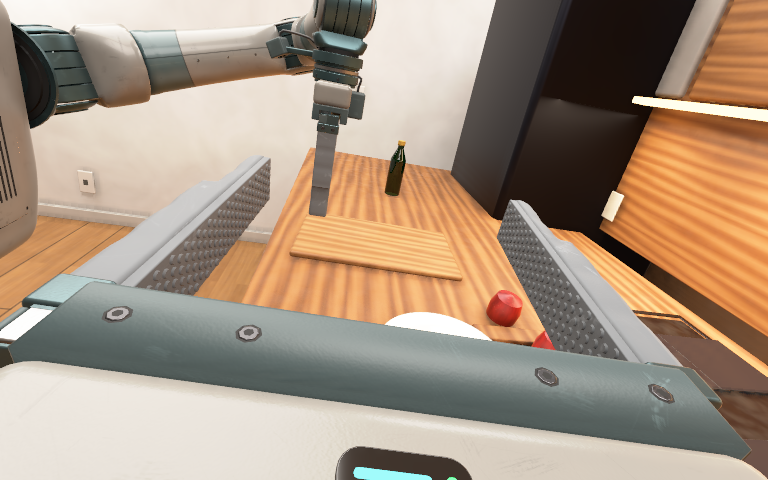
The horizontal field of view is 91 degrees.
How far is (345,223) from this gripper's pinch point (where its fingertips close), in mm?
1042

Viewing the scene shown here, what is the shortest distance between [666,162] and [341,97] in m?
1.45

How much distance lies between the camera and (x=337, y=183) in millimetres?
1702

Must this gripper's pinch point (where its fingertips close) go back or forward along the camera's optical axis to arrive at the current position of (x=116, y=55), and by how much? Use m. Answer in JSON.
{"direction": "forward", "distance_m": 0.358}

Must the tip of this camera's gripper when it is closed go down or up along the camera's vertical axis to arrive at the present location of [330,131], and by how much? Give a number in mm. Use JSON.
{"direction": "up", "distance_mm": 117}

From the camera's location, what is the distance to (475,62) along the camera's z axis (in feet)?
8.54

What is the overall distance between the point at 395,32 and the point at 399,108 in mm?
476

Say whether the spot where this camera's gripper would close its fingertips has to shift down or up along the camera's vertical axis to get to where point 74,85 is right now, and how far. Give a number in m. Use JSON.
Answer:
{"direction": "up", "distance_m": 0.199}

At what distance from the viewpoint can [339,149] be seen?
9.081 ft

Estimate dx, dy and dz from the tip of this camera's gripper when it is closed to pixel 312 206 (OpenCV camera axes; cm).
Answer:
(-10.3, -2.5, 32.4)

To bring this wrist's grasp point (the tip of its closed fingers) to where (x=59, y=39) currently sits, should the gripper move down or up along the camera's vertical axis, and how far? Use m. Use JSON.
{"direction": "up", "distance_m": 0.254}

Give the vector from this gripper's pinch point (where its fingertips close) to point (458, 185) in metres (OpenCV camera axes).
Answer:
(0.412, -0.281, 1.893)

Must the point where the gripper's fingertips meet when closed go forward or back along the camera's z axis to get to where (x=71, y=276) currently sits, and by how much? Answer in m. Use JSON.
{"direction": "back", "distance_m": 0.117}

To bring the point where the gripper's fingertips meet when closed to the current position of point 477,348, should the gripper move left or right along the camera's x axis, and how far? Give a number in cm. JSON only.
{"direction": "right", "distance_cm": 1.7}

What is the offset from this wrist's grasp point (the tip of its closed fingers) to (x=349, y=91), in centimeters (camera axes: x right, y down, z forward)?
(-4.7, -16.8, 27.7)

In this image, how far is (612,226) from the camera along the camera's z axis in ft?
5.35

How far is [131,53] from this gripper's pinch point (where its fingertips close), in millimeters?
594

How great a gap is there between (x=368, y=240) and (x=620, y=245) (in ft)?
4.26

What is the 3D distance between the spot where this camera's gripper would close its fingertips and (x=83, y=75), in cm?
60.3

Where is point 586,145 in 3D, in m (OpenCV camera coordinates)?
(0.826, -0.386, 1.540)
